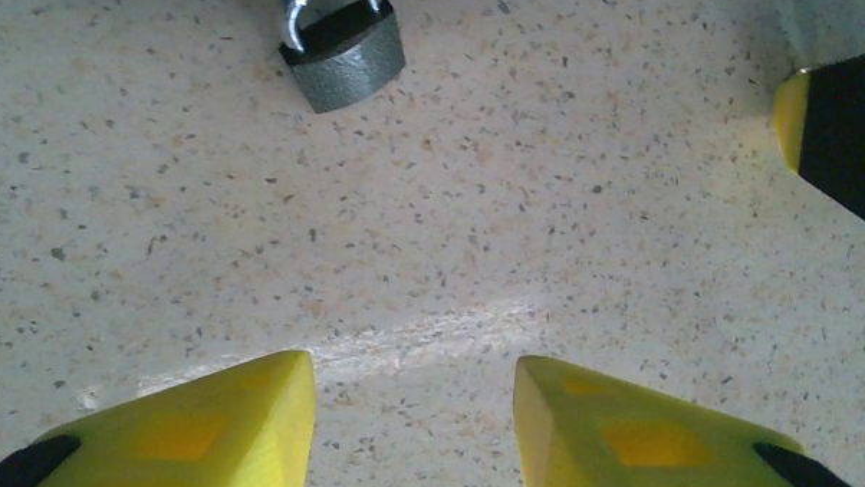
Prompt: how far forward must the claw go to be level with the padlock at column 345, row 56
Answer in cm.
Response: 7.8 centimeters along the approach axis.

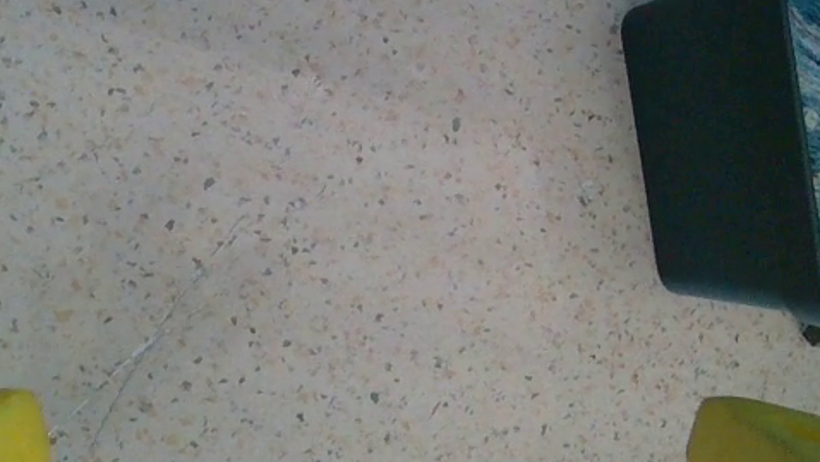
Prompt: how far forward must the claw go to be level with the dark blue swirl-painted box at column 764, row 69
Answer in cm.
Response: 14.4 centimeters along the approach axis.

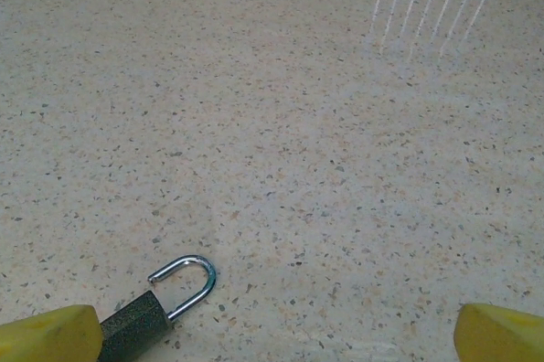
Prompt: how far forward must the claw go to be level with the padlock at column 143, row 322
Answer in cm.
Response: 3.7 centimeters along the approach axis.

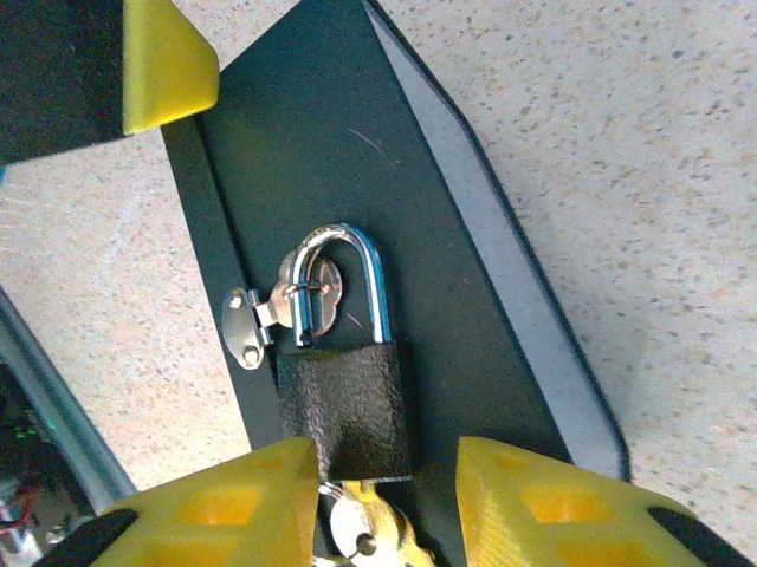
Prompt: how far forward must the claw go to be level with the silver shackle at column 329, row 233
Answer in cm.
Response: 3.7 centimeters along the approach axis.

